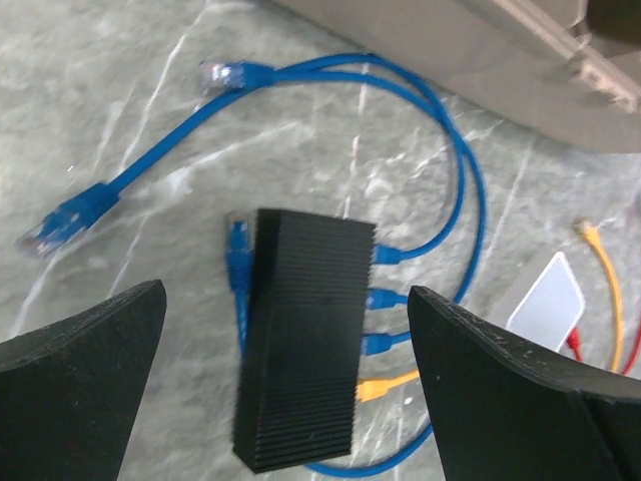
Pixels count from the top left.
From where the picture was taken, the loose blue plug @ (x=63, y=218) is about 186 mm away.
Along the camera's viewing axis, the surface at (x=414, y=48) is 261 mm out.
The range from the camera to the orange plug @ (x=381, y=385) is 300 mm.
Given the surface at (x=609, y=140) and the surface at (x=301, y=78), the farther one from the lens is the surface at (x=609, y=140).
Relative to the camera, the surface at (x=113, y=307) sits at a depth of 111 mm.
